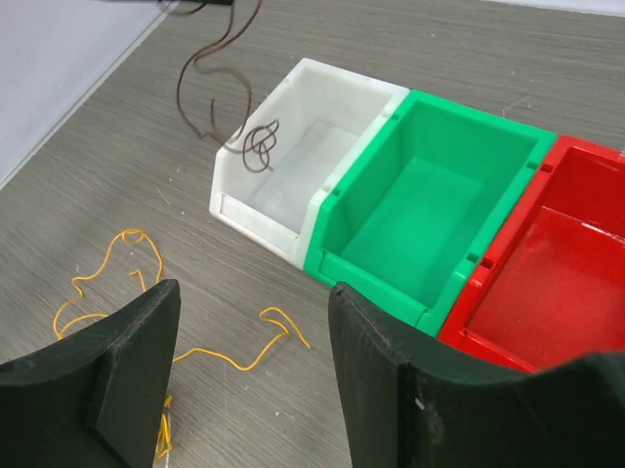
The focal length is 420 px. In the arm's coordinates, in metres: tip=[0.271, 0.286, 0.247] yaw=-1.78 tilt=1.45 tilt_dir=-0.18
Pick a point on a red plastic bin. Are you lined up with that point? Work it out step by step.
Red plastic bin: at (570, 292)
Spot straight below the gripper: (335, 411)
Error right in the picture ~ 0.193 m
Error up in the picture ~ 0.075 m
Picture right, in the arm's axes = (cos(yaw), sin(yaw)) = (cos(-1.78), sin(-1.78)) = (-0.208, -0.978)
Picture up, in the arm's axes = (-sin(yaw), cos(yaw)) = (0.978, -0.208)
Move = error right * picture right + error up * picture up = 0.193 * (-0.208, -0.978) + 0.075 * (0.978, -0.208) = (0.033, -0.204) m
Goal = tip + move = (0.271, 0.286) + (0.033, -0.204) = (0.304, 0.082) m
Length of the move = sqrt(0.033**2 + (-0.204)**2) = 0.207 m
Lined up (within 0.02 m)? 0.207 >= 0.02, so no
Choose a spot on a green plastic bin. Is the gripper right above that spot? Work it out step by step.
Green plastic bin: at (418, 205)
Spot straight below the gripper: (335, 411)
Error right in the picture ~ 0.097 m
Error up in the picture ~ 0.177 m
Picture right, in the arm's axes = (cos(yaw), sin(yaw)) = (cos(-1.78), sin(-1.78)) = (-0.208, -0.978)
Picture up, in the arm's axes = (-sin(yaw), cos(yaw)) = (0.978, -0.208)
Move = error right * picture right + error up * picture up = 0.097 * (-0.208, -0.978) + 0.177 * (0.978, -0.208) = (0.153, -0.132) m
Goal = tip + move = (0.271, 0.286) + (0.153, -0.132) = (0.424, 0.154) m
Length of the move = sqrt(0.153**2 + (-0.132)**2) = 0.202 m
Lined up (within 0.02 m)? 0.202 >= 0.02, so no
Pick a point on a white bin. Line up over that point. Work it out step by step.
White bin: at (332, 104)
Spot straight below the gripper: (335, 411)
Error right in the picture ~ 0.033 m
Error up in the picture ~ 0.295 m
Picture right, in the arm's axes = (cos(yaw), sin(yaw)) = (cos(-1.78), sin(-1.78)) = (-0.208, -0.978)
Picture up, in the arm's axes = (-sin(yaw), cos(yaw)) = (0.978, -0.208)
Move = error right * picture right + error up * picture up = 0.033 * (-0.208, -0.978) + 0.295 * (0.978, -0.208) = (0.282, -0.094) m
Goal = tip + move = (0.271, 0.286) + (0.282, -0.094) = (0.553, 0.192) m
Length of the move = sqrt(0.282**2 + (-0.094)**2) = 0.297 m
Lined up already (within 0.02 m)? 0.297 >= 0.02, so no
